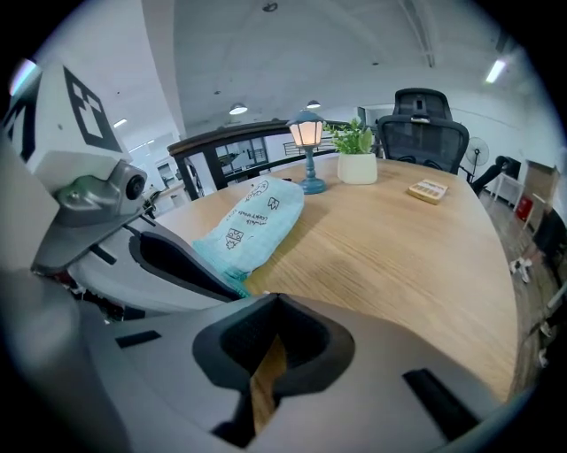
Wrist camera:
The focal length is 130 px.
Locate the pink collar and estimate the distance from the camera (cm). No pink collar in view, so I can't say.
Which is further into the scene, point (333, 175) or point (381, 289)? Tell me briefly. As for point (333, 175) and point (381, 289), the farther away is point (333, 175).
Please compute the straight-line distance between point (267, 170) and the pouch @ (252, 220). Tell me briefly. Straight-line distance, point (267, 170) to the pouch @ (252, 220): 65.2 cm.
